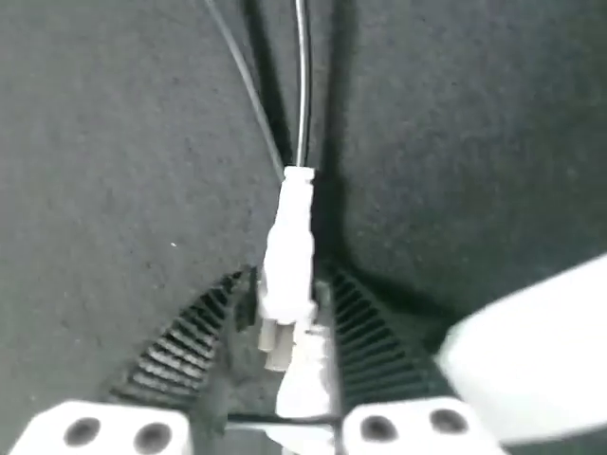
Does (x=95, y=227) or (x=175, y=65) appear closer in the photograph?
(x=175, y=65)

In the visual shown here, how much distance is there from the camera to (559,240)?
3.77 inches

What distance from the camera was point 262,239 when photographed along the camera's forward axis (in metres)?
0.129

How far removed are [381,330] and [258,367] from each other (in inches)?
2.11

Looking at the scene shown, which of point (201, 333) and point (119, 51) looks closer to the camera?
point (201, 333)

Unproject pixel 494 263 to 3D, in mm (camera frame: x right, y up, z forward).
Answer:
(47, -10, 102)

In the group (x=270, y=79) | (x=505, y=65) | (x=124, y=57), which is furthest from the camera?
(x=124, y=57)

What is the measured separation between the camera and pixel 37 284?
0.586ft

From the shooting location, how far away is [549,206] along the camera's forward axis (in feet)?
0.314

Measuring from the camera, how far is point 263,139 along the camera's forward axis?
0.124 m

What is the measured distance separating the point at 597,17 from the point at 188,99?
0.344 feet

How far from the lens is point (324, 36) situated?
0.111 metres

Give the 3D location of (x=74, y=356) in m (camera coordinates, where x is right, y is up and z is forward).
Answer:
(-0.091, -0.055, 0.176)

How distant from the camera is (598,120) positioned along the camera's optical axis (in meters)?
0.089

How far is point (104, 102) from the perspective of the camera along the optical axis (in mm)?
147

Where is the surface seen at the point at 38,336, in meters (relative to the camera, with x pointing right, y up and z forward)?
(-0.111, -0.050, 0.184)

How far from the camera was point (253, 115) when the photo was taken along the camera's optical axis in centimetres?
12.4

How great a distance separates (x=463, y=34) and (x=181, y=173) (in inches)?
3.50

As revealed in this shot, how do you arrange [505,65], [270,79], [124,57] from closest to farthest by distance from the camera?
[505,65], [270,79], [124,57]

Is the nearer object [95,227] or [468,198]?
[468,198]

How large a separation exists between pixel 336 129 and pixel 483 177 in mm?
38

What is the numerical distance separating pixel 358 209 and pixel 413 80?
3.5cm
